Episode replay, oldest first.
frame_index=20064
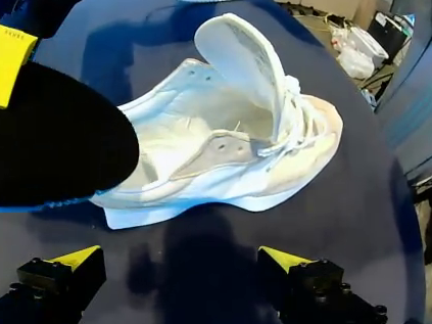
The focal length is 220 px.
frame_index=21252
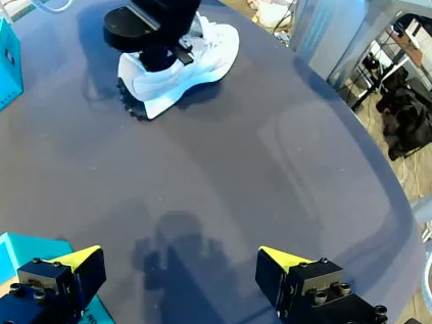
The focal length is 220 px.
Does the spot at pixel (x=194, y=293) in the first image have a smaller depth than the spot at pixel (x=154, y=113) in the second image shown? yes
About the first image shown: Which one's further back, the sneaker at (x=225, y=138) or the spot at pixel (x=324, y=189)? the spot at pixel (x=324, y=189)
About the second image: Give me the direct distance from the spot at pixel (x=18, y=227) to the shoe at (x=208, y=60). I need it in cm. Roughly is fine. 47 centimetres
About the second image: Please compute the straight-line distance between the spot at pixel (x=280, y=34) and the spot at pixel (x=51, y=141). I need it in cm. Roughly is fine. 131 centimetres
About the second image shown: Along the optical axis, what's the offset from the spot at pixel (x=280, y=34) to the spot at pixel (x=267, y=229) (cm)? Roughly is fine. -81 centimetres
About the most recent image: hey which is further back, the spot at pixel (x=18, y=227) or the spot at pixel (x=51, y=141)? the spot at pixel (x=51, y=141)
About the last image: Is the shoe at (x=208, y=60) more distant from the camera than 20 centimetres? yes
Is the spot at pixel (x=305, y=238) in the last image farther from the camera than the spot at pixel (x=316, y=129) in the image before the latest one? yes
